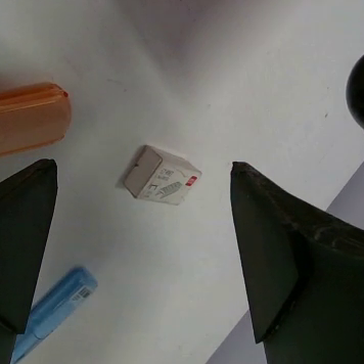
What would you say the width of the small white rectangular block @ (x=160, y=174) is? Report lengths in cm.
My estimate is 3.5 centimetres.

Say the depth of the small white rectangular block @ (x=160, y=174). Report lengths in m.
0.246 metres from the camera.

